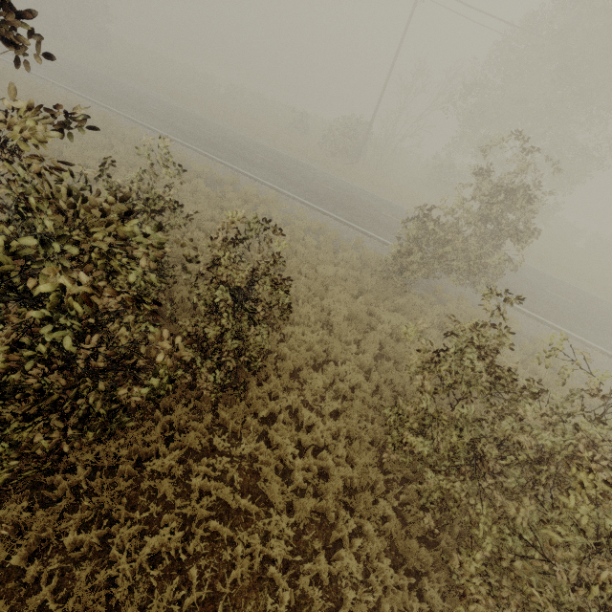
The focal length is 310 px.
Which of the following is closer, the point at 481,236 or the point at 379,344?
the point at 379,344

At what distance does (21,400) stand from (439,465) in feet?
22.3

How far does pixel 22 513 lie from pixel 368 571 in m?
5.65

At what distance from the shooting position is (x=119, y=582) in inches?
165

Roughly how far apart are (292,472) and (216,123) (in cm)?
2779

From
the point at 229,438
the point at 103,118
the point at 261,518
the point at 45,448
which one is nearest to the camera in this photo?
the point at 45,448

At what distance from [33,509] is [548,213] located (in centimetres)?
3187

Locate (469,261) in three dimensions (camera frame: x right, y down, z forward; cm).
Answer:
(585, -160, 1098)

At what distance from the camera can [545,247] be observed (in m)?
23.8

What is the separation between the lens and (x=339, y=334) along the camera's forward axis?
9.66m

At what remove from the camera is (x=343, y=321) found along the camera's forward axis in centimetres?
1000

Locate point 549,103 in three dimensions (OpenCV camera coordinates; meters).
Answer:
(14.80, -12.30, 18.61)

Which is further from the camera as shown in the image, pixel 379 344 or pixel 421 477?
pixel 379 344

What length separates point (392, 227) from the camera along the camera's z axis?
58.2 ft

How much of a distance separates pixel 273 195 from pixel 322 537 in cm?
1557

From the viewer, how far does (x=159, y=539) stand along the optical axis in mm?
4672

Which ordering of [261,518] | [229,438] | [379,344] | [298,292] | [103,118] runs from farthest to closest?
[103,118] → [298,292] → [379,344] → [229,438] → [261,518]

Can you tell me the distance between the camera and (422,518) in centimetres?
539

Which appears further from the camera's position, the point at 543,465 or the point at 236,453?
the point at 236,453
